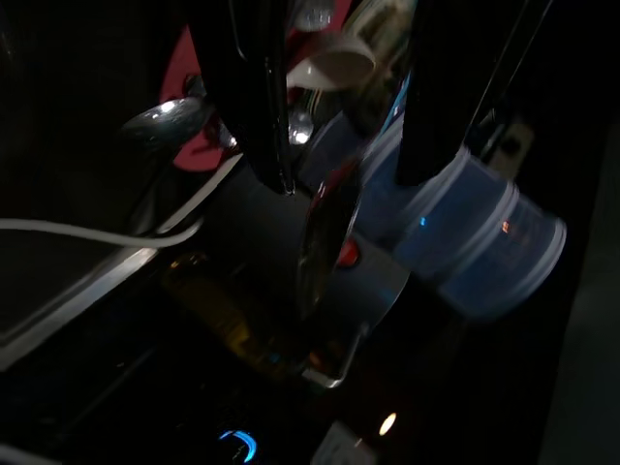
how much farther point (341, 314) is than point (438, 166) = 0.345 m
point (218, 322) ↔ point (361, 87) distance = 0.342 m
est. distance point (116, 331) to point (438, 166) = 0.494 m
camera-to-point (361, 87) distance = 0.434 m
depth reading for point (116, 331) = 0.479 m
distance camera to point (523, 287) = 0.543 m
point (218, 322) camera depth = 0.500 m
